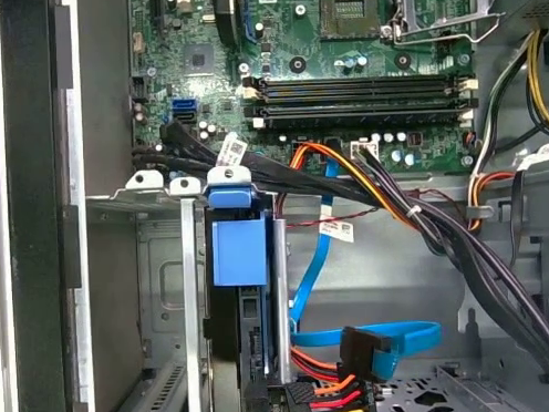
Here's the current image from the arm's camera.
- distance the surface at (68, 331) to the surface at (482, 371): 29.0 cm.
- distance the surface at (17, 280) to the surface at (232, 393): 9.6 cm.
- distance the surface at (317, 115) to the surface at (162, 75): 11.5 cm.
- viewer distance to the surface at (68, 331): 15.9 cm.
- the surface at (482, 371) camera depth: 32.0 cm.
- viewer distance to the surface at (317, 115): 30.5 cm.
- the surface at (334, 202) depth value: 27.7 cm.
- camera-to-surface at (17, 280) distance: 15.5 cm.
